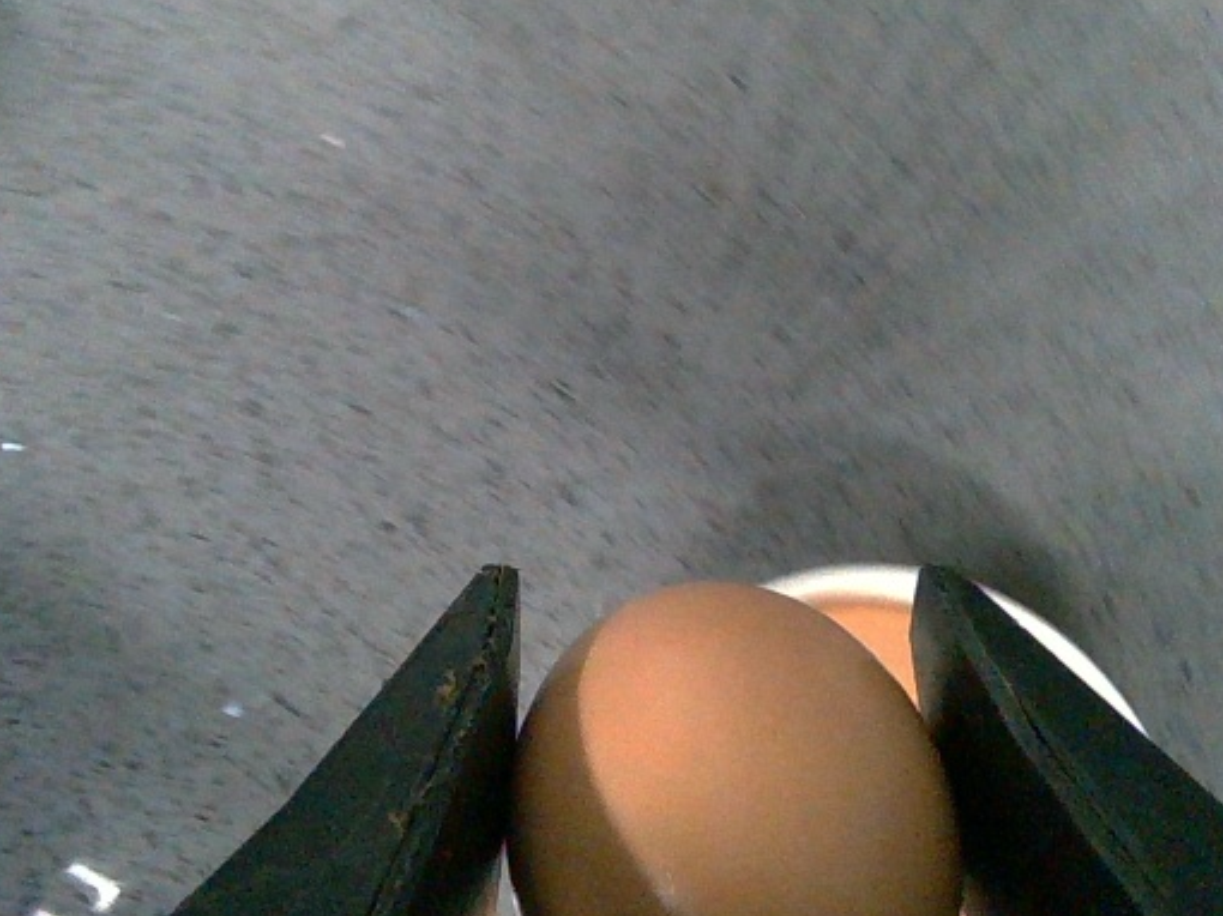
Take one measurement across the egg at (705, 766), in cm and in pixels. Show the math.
Real span ≈ 3.7 cm
Edge pixels: (516, 766), (938, 766)
Span in the image = 938 - 516 = 422 px
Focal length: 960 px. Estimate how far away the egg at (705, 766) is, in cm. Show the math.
Distance from the camera = focal length × real span / span in the image = 960 × 3.7 / 422 = 8.4 cm
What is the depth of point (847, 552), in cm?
23.2
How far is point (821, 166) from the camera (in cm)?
25.2
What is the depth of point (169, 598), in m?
0.24
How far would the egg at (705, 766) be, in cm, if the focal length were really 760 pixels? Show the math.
Distance from the camera = focal length × real span / span in the image = 760 × 3.7 / 422 = 6.7 cm
